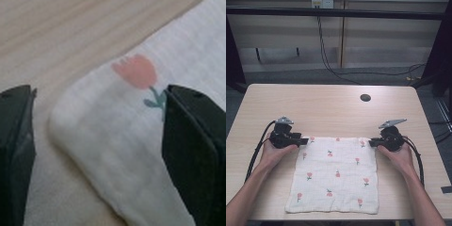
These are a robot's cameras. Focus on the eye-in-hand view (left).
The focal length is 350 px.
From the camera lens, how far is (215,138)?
0.246ft

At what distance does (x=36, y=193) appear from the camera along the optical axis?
10.4cm

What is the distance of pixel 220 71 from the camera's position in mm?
151

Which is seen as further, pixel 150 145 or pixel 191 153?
pixel 150 145

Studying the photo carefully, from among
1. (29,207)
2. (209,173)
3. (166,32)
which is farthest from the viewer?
(166,32)

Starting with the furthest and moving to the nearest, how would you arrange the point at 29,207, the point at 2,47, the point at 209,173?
the point at 2,47
the point at 29,207
the point at 209,173

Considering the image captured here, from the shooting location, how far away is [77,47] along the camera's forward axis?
0.134 metres

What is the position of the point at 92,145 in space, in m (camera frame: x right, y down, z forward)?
(-0.007, 0.011, 0.117)

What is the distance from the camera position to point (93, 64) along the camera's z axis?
13.2 cm

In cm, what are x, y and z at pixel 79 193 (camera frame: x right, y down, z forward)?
(-1.1, 2.5, 10.9)

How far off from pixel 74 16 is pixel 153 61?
37 millimetres

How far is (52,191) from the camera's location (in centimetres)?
10.6

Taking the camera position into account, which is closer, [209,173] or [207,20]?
[209,173]

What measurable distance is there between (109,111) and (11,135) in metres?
0.057

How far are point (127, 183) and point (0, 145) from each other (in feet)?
0.182

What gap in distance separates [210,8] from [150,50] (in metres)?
0.045

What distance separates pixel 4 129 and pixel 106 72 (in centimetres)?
6.4

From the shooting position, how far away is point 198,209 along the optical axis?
82 millimetres

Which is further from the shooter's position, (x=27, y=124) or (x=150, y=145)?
(x=150, y=145)

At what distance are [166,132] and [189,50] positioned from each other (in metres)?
0.063

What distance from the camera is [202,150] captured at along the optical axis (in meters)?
0.078

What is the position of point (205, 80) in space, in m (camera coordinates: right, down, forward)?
(0.037, -0.013, 0.146)

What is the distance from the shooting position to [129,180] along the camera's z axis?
115mm
